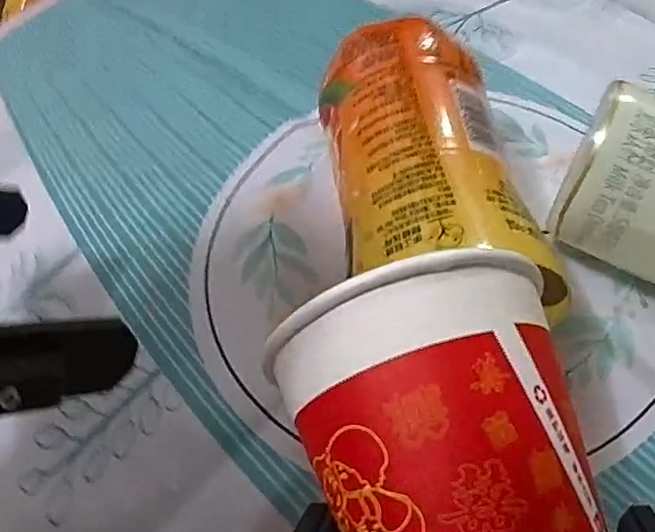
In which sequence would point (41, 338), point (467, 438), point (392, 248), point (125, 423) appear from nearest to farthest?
point (467, 438) → point (41, 338) → point (392, 248) → point (125, 423)

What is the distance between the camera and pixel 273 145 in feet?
0.826

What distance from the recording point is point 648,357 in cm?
16.5

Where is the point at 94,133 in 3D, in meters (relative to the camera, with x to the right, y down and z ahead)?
(-0.135, -0.078, 0.284)

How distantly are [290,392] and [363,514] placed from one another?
2.9cm

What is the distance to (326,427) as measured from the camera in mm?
97

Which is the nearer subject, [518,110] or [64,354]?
[64,354]

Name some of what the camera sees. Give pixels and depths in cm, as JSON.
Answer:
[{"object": "orange juice bottle", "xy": [420, 160], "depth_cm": 14.7}]

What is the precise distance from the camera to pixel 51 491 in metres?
0.164

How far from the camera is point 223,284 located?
0.675 feet

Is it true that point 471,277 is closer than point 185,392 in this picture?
Yes

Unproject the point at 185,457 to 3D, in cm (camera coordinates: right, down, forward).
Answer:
(-4.9, 5.9, 16.6)

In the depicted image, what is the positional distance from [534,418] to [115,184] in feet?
0.748

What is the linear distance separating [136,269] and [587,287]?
7.02 inches

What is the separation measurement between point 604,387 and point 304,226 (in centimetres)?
12.8

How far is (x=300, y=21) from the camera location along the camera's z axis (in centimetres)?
33.0

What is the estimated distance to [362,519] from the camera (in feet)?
0.294

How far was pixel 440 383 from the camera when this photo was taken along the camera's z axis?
0.088 m
